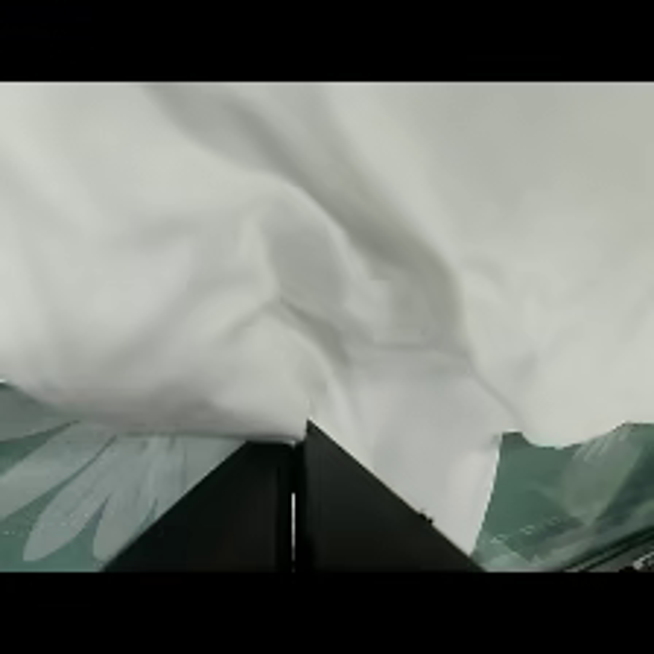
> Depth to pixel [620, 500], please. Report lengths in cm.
Around 53 cm.
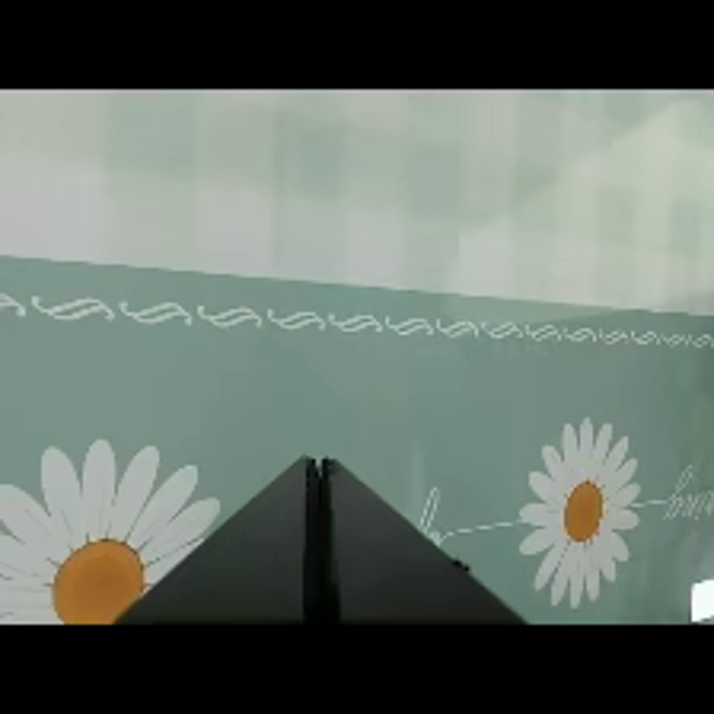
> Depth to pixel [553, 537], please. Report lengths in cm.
Around 47 cm.
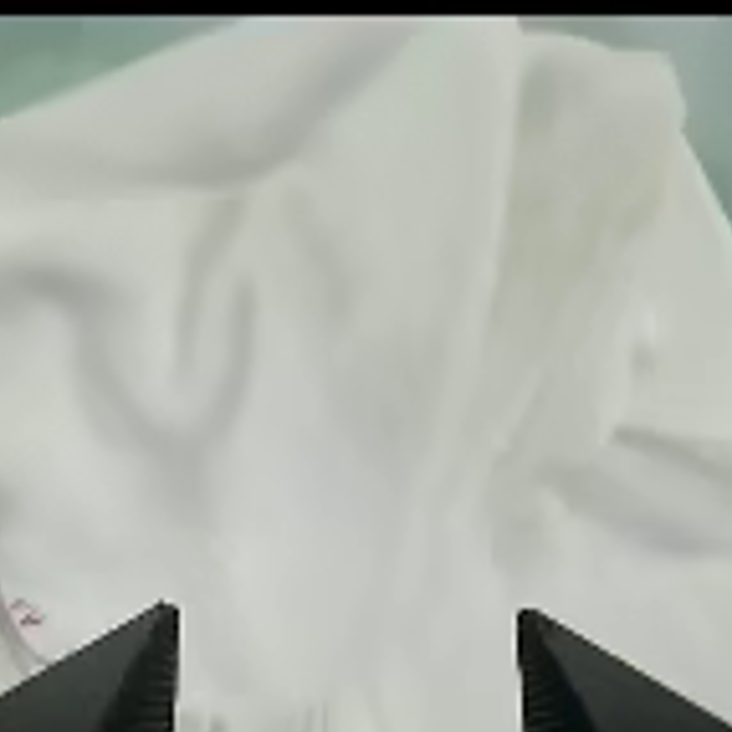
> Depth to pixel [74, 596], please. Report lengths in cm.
Around 24 cm.
